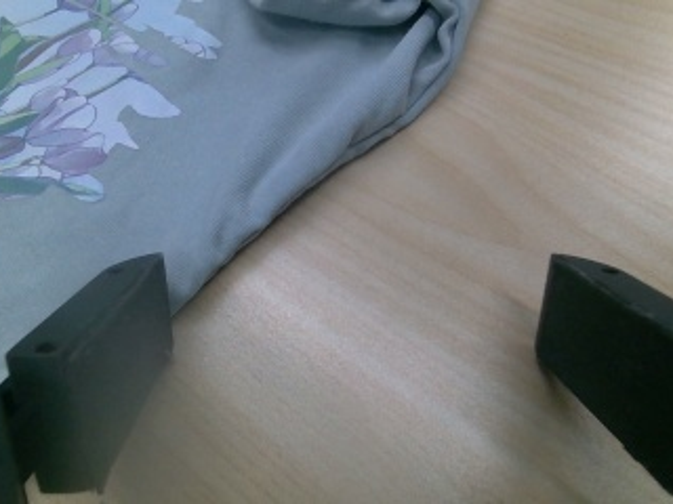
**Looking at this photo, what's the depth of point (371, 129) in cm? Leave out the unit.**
12.4

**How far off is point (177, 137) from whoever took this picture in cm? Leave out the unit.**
12.5

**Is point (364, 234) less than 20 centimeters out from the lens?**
yes

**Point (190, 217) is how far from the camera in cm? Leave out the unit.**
11.2

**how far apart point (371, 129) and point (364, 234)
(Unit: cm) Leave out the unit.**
3.0

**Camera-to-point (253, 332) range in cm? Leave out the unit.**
10.2

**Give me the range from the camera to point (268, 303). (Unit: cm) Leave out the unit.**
10.5

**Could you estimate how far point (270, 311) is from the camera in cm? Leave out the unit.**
10.4

